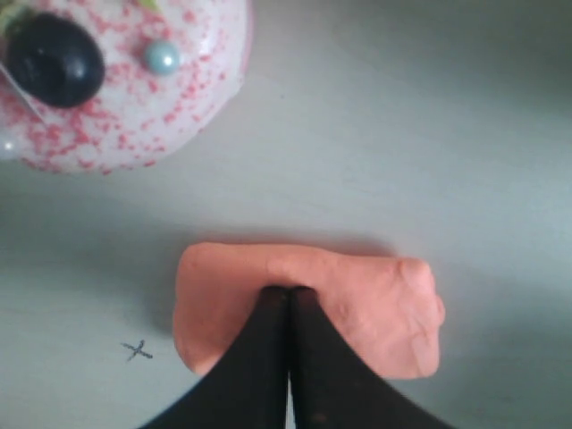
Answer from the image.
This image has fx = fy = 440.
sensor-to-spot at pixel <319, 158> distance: 121 mm
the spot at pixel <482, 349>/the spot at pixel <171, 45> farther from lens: the spot at pixel <482, 349>
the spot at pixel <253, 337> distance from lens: 89 mm
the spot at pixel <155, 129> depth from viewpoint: 85 mm
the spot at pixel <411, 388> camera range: 140 mm
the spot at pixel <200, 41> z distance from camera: 79 mm
